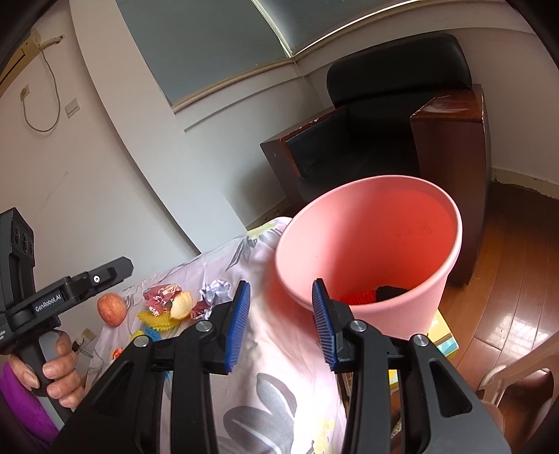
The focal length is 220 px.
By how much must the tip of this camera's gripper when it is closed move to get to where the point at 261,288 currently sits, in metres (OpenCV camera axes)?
(-0.026, 0.038, 0.139)

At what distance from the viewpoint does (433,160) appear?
381 mm

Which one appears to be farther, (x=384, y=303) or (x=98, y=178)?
(x=98, y=178)

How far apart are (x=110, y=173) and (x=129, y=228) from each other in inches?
12.43

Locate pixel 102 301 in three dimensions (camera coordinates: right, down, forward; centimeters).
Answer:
(-42.2, 17.0, 36.1)

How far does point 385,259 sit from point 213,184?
0.886 m

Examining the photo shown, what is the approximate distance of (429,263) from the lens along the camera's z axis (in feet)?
0.889

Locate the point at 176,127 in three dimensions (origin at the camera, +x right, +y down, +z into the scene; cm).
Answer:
(-48.8, -48.4, 84.3)

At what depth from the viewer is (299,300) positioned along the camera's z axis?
0.188 metres

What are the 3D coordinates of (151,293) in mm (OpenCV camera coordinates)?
(-225, 110, 318)

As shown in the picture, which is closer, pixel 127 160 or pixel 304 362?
pixel 304 362

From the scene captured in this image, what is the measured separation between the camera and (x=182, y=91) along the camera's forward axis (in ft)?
3.181

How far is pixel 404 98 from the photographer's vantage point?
0.686 metres

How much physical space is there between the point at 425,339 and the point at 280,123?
4.925 ft

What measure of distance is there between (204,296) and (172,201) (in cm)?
83.3

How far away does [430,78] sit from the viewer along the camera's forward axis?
21.54 inches

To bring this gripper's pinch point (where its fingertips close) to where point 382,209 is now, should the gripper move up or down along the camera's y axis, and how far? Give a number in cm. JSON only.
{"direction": "up", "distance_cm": 7.0}

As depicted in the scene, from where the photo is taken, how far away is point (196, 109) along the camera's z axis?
1.035m

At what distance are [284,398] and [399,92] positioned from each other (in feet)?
3.563

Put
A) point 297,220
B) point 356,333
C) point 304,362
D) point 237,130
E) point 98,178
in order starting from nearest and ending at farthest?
point 356,333 → point 304,362 → point 297,220 → point 98,178 → point 237,130

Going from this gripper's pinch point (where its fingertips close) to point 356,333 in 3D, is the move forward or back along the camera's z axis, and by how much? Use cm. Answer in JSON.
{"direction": "back", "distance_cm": 5.7}

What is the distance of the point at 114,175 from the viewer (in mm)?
835

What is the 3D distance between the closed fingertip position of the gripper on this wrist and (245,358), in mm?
122

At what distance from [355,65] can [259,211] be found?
3.601ft

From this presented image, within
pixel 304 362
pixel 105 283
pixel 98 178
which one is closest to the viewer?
pixel 105 283

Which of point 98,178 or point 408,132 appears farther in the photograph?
point 98,178

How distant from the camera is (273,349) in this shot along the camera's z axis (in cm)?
19.8
